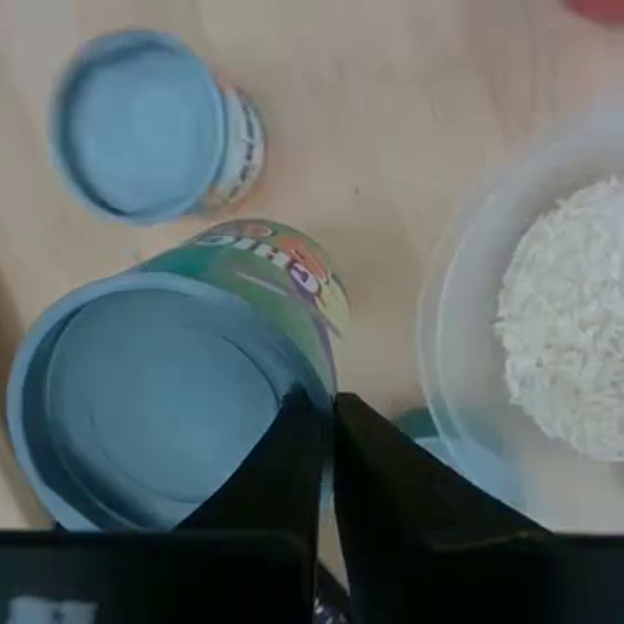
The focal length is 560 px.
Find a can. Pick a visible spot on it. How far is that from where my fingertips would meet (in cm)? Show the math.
Where the fingertips would meet: pixel (320, 416), depth ≈ 11.0 cm
Can: pixel (156, 129), depth ≈ 19.6 cm
Ahead = object depth − fingertip depth = 19.6 − 11.0 = 8.6 cm
Right of the fingertips ≈ -4.9 cm
Down from the fingertips ≈ -8.5 cm
Distance = √(ahead² + right² + down²) = √(8.6² + (-4.9)² + (-8.5)²) = 13.0 cm
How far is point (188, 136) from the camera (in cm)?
19.3
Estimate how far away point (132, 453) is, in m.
0.12
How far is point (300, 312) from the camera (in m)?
0.12
